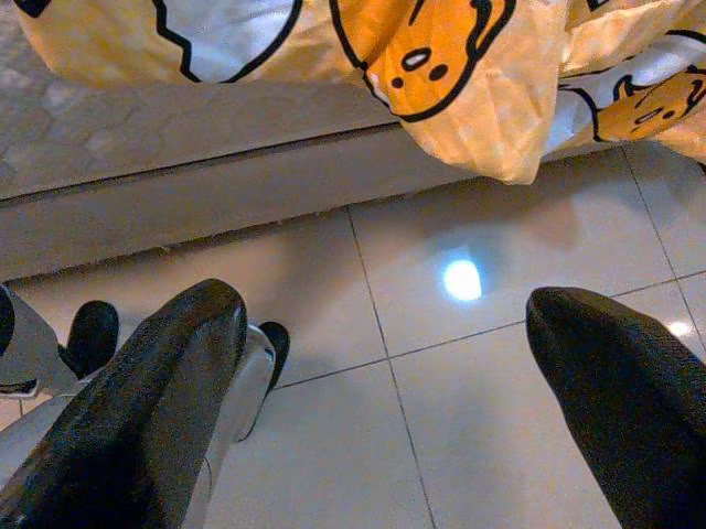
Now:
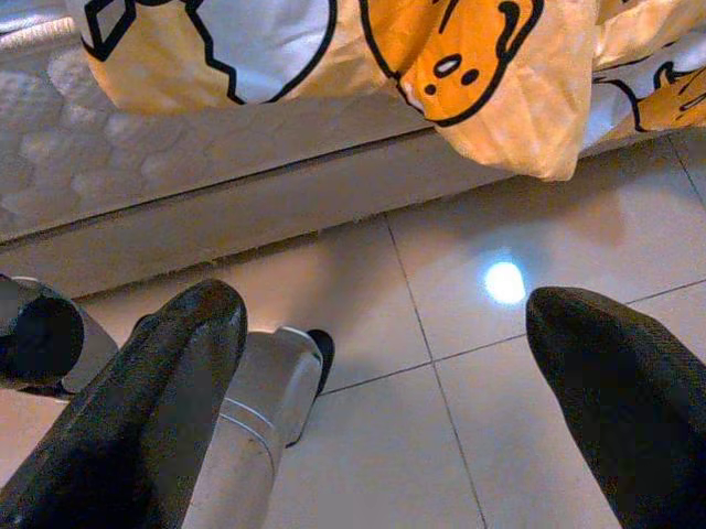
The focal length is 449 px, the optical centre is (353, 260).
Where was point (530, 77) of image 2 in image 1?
[498, 77]
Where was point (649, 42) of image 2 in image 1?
[612, 53]
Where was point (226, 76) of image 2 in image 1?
[180, 49]
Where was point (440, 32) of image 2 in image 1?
[410, 23]
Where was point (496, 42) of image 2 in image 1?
[467, 38]
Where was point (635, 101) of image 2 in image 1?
[595, 111]
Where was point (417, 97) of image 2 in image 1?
[383, 90]
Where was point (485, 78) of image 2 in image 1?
[454, 75]
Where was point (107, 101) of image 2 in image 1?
[42, 66]
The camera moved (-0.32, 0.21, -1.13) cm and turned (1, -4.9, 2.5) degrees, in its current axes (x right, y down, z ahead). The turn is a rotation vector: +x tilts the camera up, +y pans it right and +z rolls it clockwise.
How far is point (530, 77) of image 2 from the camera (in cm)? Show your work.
Match in image 1: (498, 77)
Lens distortion: small
With the camera's turn undone = (498, 77) rotated by (-1, 4.9, -2.5) degrees = (532, 73)
Disparity in y = 73 − 77 = -4 px, too small to triangulate
Depth by eye ≈ 28.5 cm
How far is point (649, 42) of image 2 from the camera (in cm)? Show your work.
Match in image 1: (612, 53)
Lens distortion: small
With the camera's turn undone = (612, 53) rotated by (-1, 4.9, -2.5) degrees = (654, 39)
Disparity in x = 654 − 649 = 5 px, too small to triangulate
Depth by eye ≈ 39.4 cm
